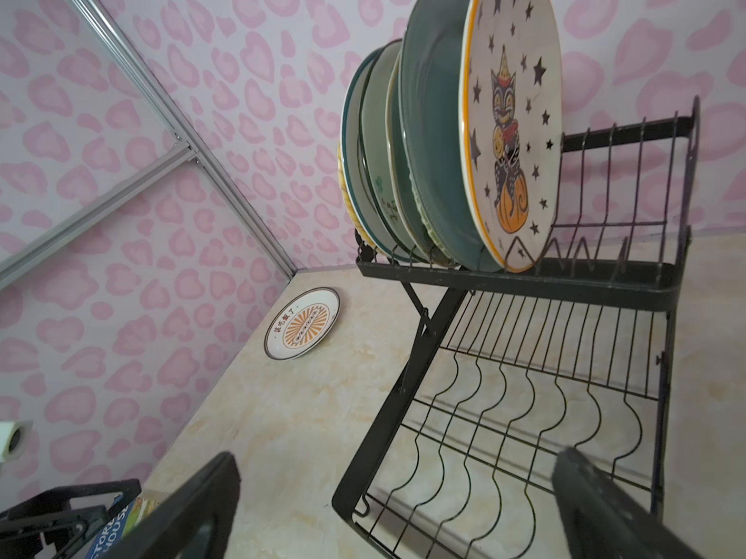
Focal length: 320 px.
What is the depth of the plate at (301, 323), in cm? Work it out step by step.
Actual size ≈ 20.4 cm
Edge pixels: (269, 356), (335, 291)
Apparent size = √((335 − 269)² + (356 − 291)²) = 93 px
Depth = focal length × actual size ÷ apparent size = 320 × 20.4 ÷ 93 = 70.2 cm
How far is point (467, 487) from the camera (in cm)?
37.9
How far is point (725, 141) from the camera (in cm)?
42.1
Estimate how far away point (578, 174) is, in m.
0.52
